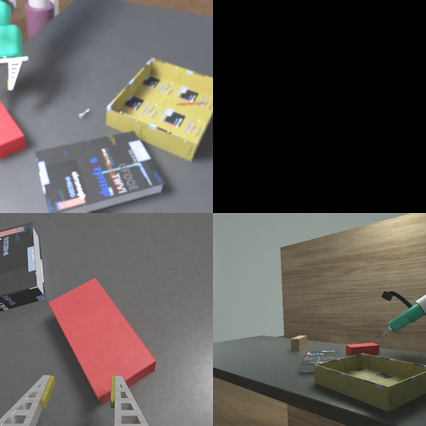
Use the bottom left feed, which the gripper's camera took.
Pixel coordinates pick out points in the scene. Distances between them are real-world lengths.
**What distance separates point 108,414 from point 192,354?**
4 inches

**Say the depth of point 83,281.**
10 inches

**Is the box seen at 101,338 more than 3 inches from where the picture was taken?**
yes

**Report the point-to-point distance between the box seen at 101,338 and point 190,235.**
8 inches

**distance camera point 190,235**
10 inches

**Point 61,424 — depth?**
7 inches

